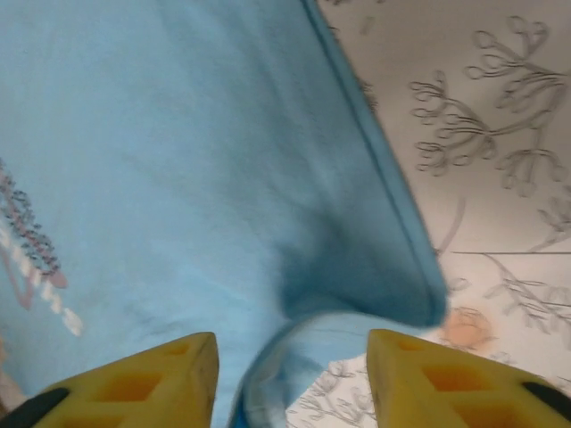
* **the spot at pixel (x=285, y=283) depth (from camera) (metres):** 0.177
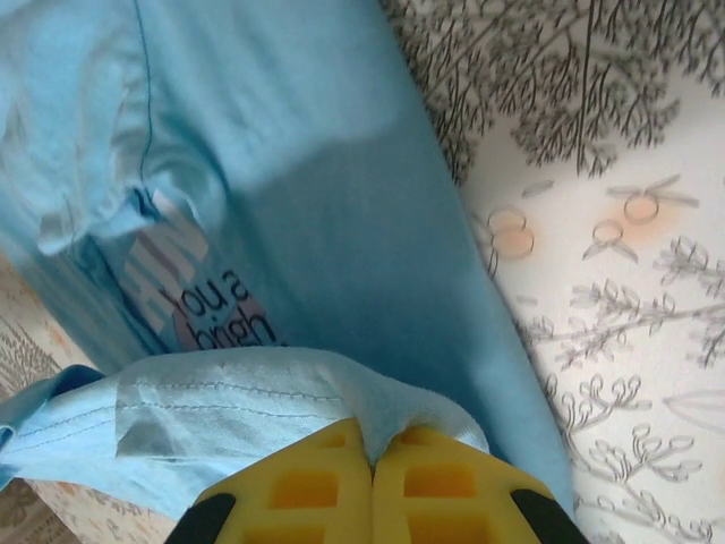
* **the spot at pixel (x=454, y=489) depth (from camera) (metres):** 0.071
